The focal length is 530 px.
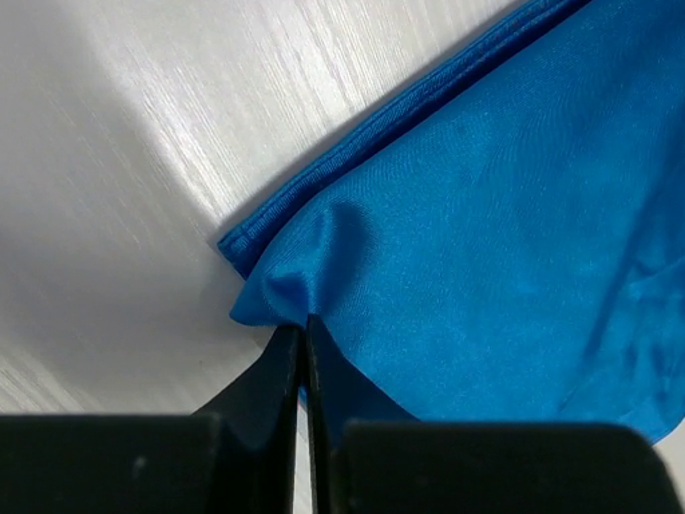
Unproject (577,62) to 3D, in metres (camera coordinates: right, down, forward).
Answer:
(0.073, -0.060, 0.167)

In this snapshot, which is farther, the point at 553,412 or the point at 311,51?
the point at 553,412

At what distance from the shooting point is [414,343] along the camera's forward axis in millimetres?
179

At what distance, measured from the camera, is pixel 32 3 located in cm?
9.7

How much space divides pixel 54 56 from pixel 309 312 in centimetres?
8.8

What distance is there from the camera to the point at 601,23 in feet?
0.544

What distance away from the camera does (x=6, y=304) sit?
11.3 cm

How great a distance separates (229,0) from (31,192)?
60mm

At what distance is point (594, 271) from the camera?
0.210 m

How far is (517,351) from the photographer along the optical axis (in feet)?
0.680

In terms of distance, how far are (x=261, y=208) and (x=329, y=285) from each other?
0.104ft

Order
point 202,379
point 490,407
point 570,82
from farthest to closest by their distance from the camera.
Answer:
point 490,407, point 570,82, point 202,379

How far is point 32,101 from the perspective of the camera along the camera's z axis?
103 millimetres

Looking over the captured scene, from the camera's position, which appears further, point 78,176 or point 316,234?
point 316,234

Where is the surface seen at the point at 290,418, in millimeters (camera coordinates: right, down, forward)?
(-8, 24, 79)

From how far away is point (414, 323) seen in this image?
0.575 ft

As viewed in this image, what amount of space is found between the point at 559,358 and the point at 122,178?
186 mm

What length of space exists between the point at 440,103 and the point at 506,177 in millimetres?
36

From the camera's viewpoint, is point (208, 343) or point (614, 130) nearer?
point (208, 343)

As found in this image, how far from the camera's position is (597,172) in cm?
19.1

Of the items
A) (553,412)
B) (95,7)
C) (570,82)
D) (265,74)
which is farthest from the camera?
(553,412)

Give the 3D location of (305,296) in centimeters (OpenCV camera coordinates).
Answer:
(-1.0, 1.1, 14.7)

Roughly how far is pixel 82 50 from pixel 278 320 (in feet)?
0.263
